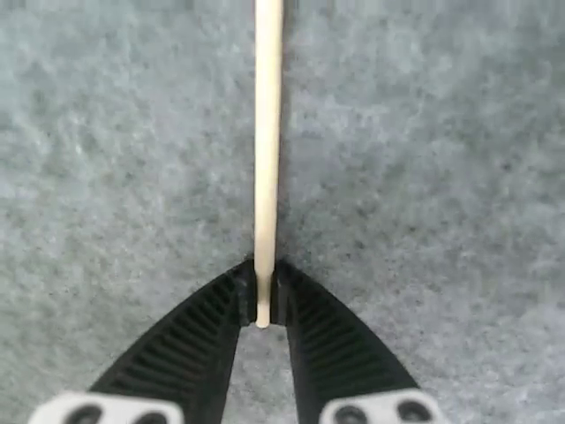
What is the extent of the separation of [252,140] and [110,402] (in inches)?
2.39

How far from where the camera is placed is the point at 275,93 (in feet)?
0.285

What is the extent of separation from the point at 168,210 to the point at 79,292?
0.045 m

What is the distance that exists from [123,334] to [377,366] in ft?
0.285

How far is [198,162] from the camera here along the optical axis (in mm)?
99

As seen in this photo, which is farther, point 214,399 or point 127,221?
point 127,221

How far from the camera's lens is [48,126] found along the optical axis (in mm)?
99

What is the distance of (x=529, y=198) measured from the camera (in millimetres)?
94

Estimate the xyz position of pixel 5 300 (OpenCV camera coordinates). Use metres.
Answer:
(-0.093, 0.029, 0.130)

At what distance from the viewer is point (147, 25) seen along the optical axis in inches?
3.36

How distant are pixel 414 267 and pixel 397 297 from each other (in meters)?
0.011

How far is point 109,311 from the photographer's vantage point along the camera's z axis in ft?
0.417

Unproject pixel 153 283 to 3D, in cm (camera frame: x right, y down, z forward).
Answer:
(-4.1, 2.1, 12.0)

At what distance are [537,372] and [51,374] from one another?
16.4 centimetres

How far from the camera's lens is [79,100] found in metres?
0.095

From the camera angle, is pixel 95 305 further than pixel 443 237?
Yes

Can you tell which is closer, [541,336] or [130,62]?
[130,62]

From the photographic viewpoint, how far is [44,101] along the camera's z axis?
0.315 feet

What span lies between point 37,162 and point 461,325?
124 mm

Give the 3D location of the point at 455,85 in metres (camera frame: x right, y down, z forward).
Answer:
(0.034, -0.027, 0.084)

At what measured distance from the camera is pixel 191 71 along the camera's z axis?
0.291ft
